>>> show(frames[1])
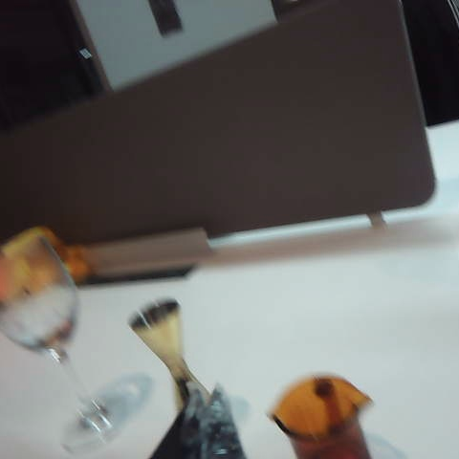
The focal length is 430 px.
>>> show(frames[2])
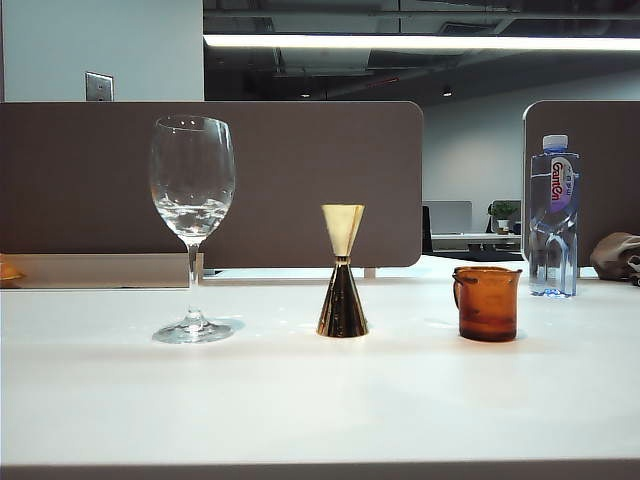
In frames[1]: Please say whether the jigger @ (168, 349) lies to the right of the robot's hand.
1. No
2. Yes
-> 1
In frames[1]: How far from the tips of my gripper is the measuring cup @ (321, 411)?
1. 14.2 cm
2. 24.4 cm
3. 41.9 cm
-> 2
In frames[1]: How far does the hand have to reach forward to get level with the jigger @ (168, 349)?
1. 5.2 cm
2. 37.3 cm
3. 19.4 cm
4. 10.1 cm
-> 3
